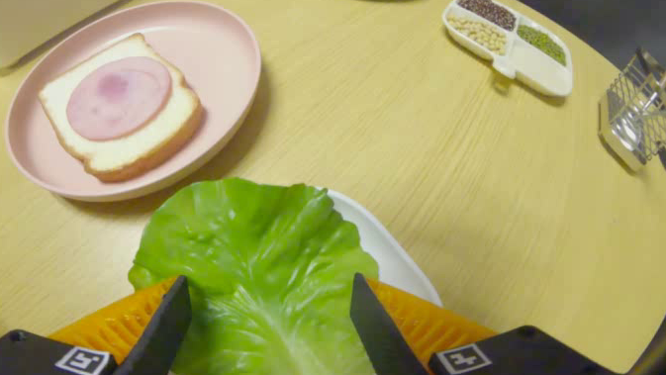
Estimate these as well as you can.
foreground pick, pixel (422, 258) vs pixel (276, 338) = Pixel (276, 338)
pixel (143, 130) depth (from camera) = 17.3 centimetres
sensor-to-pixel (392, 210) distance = 20.6 centimetres
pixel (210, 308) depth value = 13.4 centimetres
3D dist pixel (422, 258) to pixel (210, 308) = 12.6 centimetres
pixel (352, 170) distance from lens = 21.6 centimetres
